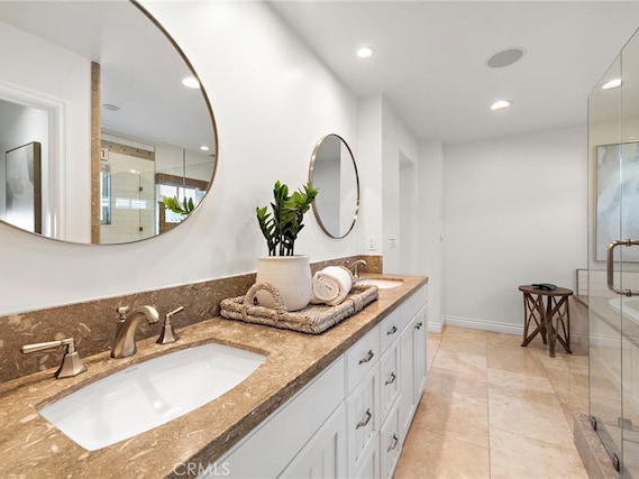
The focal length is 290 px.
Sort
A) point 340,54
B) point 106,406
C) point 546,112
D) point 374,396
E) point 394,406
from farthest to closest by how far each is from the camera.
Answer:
point 546,112
point 340,54
point 394,406
point 374,396
point 106,406

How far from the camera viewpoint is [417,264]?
11.5 ft

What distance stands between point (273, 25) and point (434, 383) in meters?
2.66

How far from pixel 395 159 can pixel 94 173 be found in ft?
7.69

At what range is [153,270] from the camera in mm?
955

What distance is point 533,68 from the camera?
195 centimetres

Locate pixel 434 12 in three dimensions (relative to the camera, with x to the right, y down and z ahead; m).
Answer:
(0.60, -1.18, 1.49)

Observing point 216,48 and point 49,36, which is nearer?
point 49,36

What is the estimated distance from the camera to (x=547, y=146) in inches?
122

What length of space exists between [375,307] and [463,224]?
114 inches

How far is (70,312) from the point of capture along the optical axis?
2.50 ft

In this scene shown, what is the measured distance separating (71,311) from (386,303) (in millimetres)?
1081

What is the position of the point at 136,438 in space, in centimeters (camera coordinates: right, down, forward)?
(-28, 31, 47)

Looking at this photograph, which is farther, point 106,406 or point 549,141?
point 549,141

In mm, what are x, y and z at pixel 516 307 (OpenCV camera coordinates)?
(2312, 804, 3299)

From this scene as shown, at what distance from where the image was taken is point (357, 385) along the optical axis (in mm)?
983

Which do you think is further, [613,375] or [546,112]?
[546,112]

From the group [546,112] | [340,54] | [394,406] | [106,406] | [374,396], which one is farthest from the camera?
[546,112]

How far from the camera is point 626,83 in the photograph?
1.45 metres

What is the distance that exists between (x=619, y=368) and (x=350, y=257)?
1.64 m

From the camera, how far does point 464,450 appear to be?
5.17 feet

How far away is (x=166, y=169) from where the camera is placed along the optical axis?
1031 mm

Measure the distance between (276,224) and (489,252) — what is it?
3.16m
